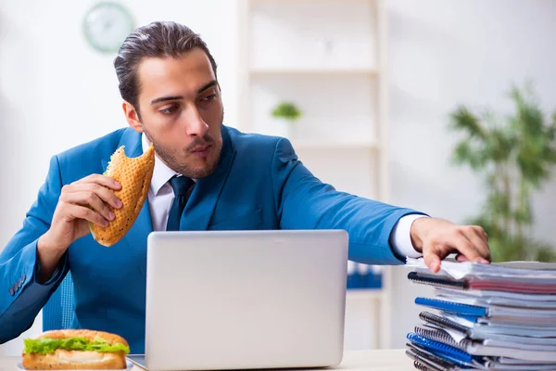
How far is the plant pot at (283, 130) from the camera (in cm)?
514.5
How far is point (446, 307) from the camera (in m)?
2.022
